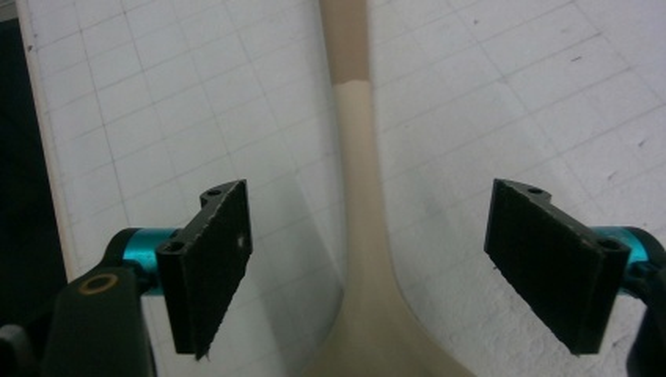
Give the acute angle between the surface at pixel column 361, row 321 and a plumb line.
89°
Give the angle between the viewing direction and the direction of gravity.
18°
